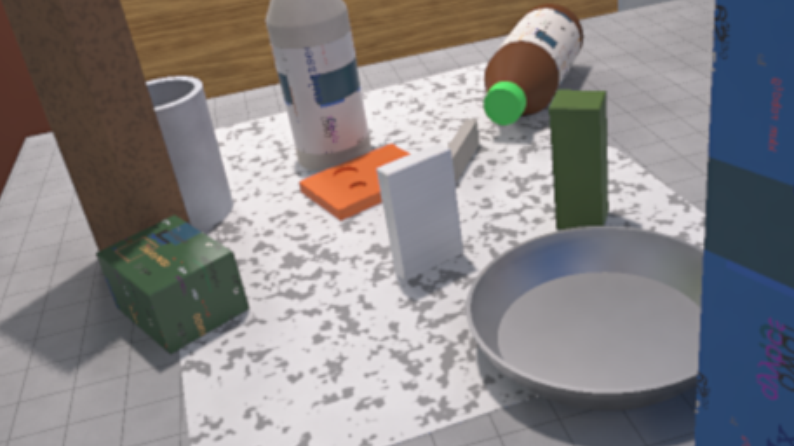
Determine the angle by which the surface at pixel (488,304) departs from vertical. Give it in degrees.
32 deg
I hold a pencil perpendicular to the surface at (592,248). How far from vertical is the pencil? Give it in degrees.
60 deg
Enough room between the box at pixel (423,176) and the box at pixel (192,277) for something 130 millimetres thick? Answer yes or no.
no
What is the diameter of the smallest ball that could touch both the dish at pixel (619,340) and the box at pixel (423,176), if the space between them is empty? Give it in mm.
46 millimetres
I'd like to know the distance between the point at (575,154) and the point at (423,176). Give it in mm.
92 millimetres
